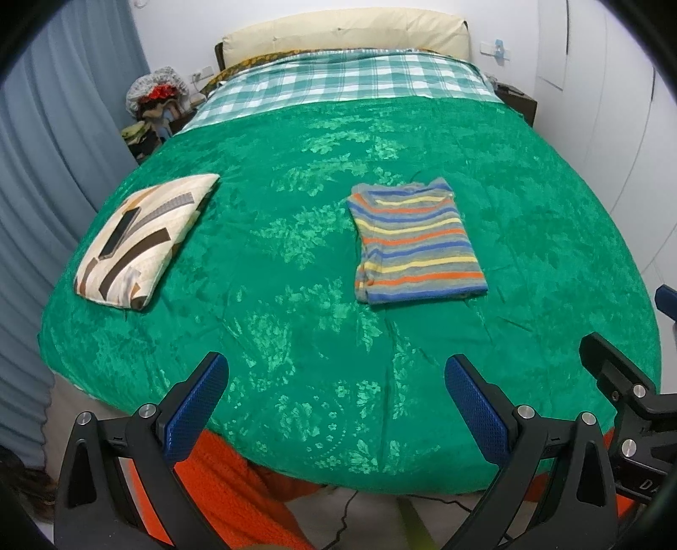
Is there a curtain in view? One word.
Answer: Yes
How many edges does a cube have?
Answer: A cube has twelve edges.
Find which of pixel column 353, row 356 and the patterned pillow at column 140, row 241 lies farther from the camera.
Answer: The patterned pillow at column 140, row 241
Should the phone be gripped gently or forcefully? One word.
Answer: Gently
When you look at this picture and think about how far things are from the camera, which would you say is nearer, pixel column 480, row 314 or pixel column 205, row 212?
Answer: Pixel column 480, row 314
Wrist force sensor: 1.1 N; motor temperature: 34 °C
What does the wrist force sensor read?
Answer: 1.1 N
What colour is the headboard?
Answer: The headboard is cream.
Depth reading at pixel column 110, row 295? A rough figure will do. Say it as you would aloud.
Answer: Four hundred three millimetres
